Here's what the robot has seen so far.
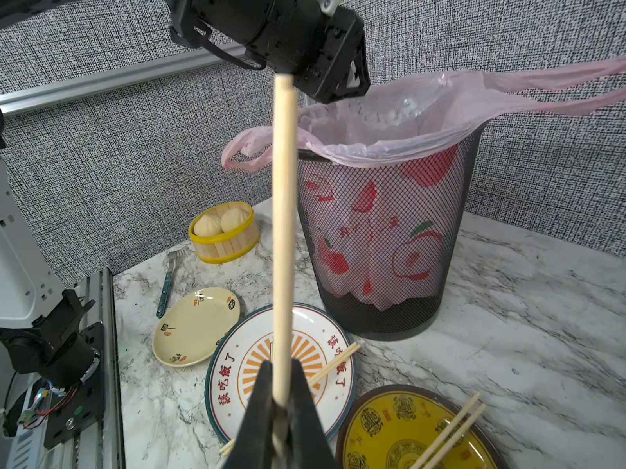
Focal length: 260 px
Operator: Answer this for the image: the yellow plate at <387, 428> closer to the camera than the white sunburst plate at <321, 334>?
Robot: Yes
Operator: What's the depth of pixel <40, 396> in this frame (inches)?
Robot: 14.0
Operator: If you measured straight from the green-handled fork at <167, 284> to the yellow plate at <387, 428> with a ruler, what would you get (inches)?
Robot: 18.4
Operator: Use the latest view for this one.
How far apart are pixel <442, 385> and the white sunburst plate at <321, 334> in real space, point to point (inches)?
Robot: 6.1
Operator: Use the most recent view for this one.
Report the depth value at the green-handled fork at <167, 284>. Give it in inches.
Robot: 21.0
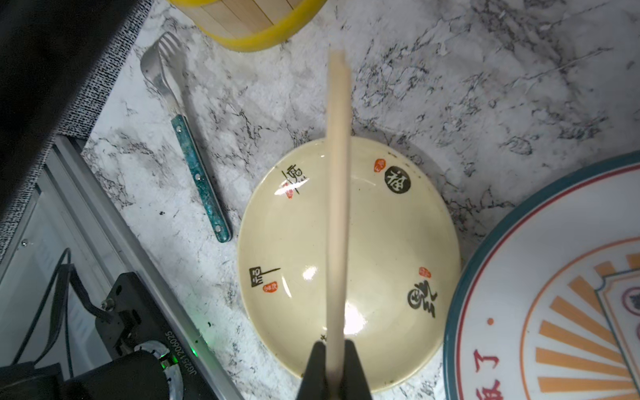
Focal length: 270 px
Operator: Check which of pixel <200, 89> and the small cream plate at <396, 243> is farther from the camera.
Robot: pixel <200, 89>
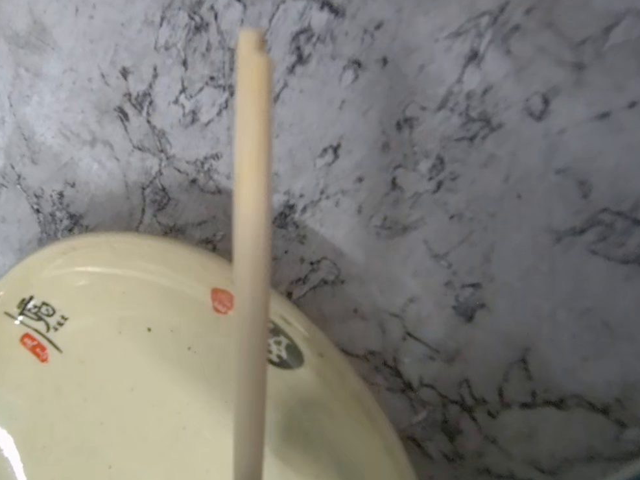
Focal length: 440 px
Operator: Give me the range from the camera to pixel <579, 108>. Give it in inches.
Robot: 3.7
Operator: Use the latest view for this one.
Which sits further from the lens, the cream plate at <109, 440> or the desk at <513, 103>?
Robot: cream plate
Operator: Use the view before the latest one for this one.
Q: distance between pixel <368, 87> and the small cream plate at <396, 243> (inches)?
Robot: 4.0
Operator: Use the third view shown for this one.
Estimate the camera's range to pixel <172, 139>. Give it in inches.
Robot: 4.4
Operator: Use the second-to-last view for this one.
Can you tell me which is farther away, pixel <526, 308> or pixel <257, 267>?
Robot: pixel <257, 267>
